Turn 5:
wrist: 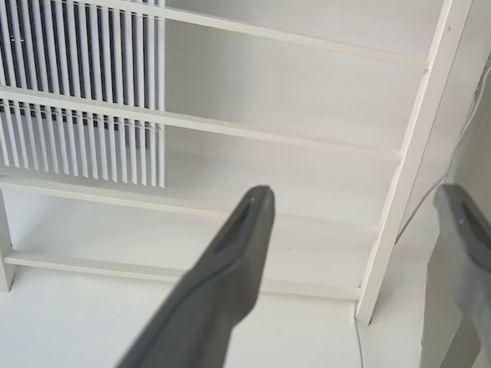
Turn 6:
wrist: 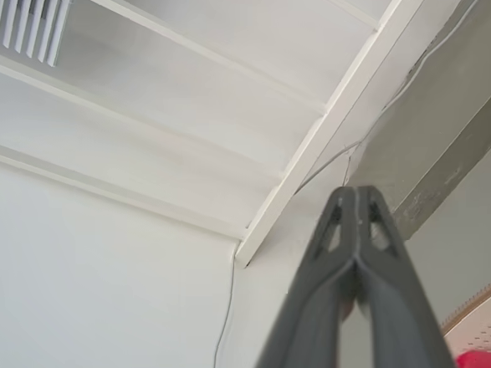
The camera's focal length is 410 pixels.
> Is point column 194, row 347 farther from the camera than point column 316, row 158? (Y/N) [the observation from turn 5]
N.
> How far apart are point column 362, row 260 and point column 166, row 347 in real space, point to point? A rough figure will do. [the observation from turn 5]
1.03 m.
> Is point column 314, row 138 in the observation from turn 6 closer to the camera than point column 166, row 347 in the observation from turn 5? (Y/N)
N.
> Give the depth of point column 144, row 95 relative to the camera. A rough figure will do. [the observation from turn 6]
1.04 m.
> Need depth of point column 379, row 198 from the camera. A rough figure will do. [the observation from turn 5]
1.09 m.
